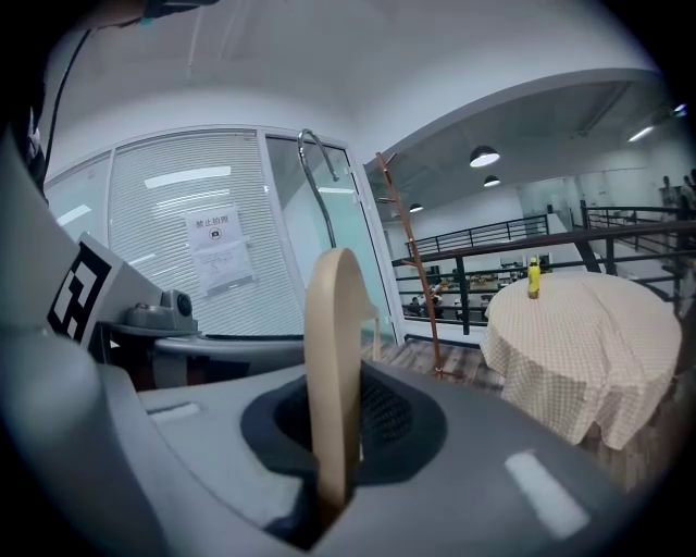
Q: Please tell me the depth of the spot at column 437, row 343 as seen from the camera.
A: about 40 in
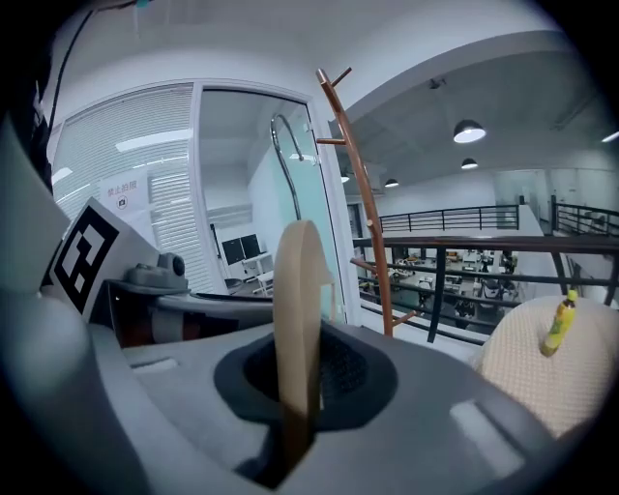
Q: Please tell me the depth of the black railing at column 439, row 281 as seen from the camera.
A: about 33 in
